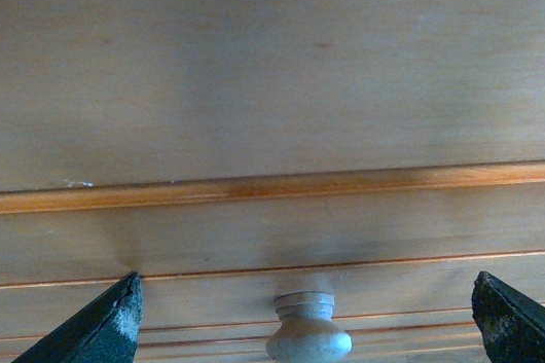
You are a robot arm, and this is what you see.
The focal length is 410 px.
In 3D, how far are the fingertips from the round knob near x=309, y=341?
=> 0.027 meters
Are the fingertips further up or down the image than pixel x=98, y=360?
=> up
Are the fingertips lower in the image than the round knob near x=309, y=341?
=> no
